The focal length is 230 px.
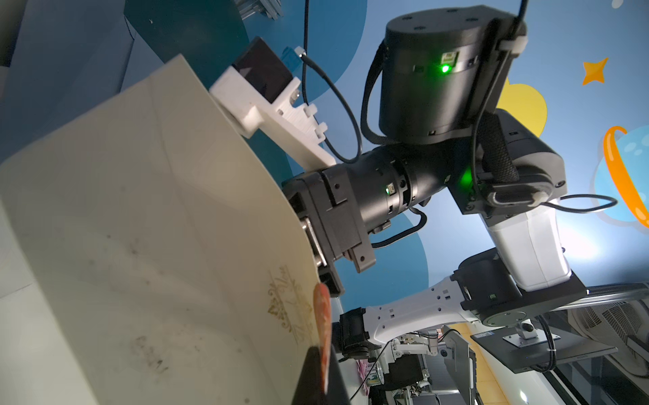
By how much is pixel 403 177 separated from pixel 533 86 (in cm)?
66.3

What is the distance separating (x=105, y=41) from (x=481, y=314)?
566 millimetres

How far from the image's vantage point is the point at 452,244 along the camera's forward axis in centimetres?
72.9

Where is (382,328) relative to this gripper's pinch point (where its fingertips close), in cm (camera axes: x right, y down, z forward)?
(12.5, 15.6, 36.3)

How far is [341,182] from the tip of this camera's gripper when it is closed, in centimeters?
10.1

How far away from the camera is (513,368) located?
61.3 cm

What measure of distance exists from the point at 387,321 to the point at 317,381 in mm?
434

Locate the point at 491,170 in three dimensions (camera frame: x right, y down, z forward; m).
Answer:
(0.126, -0.033, 0.166)

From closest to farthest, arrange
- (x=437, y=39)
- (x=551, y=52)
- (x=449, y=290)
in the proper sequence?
(x=437, y=39)
(x=449, y=290)
(x=551, y=52)

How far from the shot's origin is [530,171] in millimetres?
170

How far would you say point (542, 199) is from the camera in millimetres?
169

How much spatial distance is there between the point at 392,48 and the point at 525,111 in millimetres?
678

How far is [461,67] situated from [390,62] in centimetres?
4.1

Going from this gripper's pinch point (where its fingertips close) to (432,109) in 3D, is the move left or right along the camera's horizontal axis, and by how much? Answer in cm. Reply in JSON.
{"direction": "right", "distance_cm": 7.2}

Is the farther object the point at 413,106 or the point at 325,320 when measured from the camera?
the point at 413,106

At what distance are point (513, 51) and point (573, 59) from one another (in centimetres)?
69.5

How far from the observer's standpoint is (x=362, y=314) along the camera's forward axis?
497 millimetres

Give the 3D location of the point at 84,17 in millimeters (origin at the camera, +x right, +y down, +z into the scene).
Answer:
(-216, -175, 209)

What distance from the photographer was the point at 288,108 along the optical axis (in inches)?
6.19

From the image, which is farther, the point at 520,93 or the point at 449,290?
the point at 520,93

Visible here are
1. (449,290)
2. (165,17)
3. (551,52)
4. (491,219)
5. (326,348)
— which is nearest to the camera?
(326,348)

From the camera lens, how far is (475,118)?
15.8cm

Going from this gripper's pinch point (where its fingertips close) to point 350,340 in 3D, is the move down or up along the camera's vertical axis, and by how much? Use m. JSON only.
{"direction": "down", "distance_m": 0.192}

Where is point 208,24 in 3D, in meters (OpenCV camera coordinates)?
(-0.202, -0.329, 0.408)

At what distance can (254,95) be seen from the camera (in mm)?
148

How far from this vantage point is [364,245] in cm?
16.6

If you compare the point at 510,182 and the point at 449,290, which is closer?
the point at 510,182
